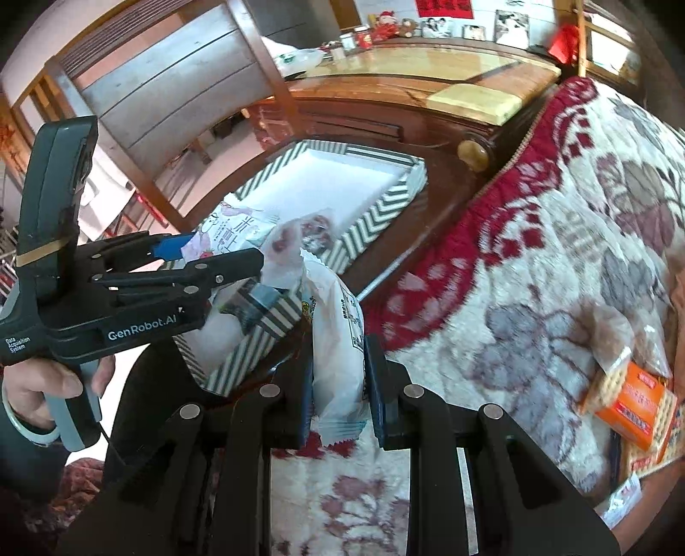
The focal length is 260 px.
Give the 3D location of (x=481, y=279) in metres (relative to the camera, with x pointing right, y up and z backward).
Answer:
(0.134, 0.000, -0.223)

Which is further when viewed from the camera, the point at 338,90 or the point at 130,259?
the point at 338,90

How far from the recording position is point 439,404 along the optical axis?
0.226 ft

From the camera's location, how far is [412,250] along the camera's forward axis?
0.258 meters

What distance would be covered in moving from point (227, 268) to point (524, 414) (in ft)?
0.749

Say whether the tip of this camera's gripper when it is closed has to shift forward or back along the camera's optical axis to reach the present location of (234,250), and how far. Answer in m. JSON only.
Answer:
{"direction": "forward", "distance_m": 0.029}

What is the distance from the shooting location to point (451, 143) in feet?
1.670

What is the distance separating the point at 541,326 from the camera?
0.177 m

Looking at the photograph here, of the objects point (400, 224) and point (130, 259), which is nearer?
point (130, 259)

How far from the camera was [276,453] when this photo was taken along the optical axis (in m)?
0.187

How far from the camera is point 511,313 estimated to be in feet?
0.634

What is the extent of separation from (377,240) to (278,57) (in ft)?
4.062

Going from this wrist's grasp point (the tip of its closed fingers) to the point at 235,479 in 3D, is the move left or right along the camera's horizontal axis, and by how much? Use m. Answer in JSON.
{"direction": "left", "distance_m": 0.024}

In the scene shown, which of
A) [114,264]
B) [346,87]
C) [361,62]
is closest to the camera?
[114,264]

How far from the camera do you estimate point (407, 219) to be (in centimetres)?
27.8

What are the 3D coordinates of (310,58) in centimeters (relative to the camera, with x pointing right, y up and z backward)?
(-14.3, 109.2, -95.5)

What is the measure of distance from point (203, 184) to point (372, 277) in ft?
5.856

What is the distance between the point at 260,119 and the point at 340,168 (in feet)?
3.901

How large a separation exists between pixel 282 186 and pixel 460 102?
389 mm

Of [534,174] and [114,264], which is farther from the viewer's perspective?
[534,174]

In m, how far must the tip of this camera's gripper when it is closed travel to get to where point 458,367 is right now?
0.113

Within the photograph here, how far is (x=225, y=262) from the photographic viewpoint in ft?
0.476

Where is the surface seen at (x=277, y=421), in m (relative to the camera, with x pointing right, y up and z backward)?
(-0.018, -0.041, -0.068)

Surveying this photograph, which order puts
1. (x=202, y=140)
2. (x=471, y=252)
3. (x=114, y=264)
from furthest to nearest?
(x=202, y=140)
(x=471, y=252)
(x=114, y=264)

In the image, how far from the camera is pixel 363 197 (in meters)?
0.314

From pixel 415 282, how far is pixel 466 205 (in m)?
0.128

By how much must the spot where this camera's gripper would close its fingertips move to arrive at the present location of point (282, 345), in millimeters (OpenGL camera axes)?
(-53, -24, -104)
